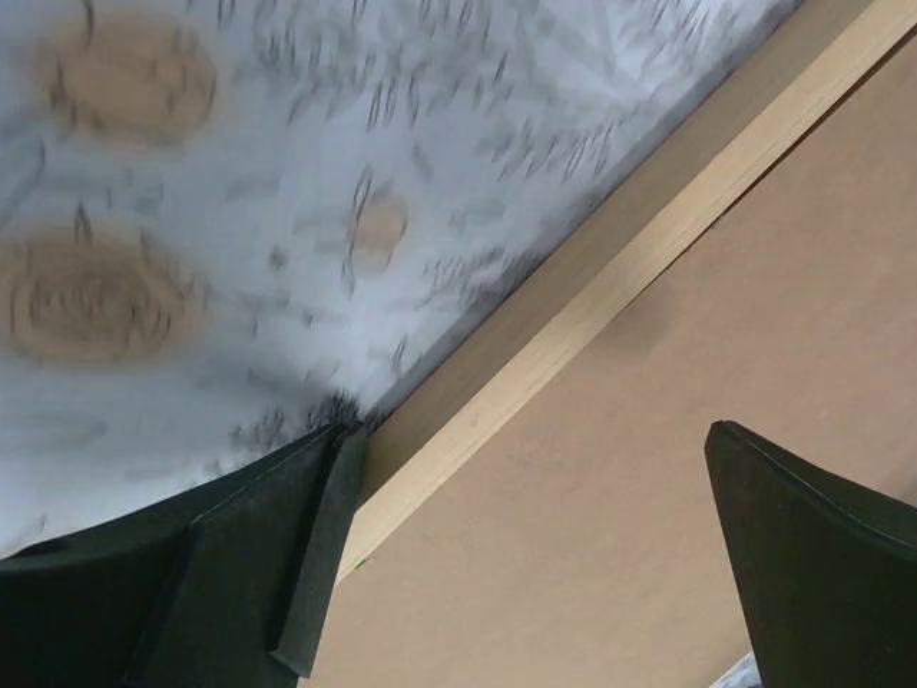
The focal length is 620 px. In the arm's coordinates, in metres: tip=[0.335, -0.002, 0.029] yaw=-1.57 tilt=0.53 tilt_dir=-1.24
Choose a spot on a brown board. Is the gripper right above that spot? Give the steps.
Brown board: at (548, 581)
Spot straight below the gripper: (513, 403)
Gap right in the picture ≈ 0.014 m
Gap up in the picture ≈ -0.104 m
Picture right, in the arm's axes = (cos(yaw), sin(yaw)) = (cos(-1.57), sin(-1.57)) = (0.001, -1.000)
Picture up, in the arm's axes = (-sin(yaw), cos(yaw)) = (1.000, 0.001)
Move = gap right × picture right + gap up × picture up = 0.014 × (0.001, -1.000) + (-0.104) × (1.000, 0.001) = (-0.104, -0.014) m
Target = tip + move = (0.335, -0.002) + (-0.104, -0.014) = (0.231, -0.016) m
Distance to move = √((-0.104)² + (-0.014)²) = 0.105 m
Lined up (within 0.02 m)? 0.105 ≥ 0.02, so no
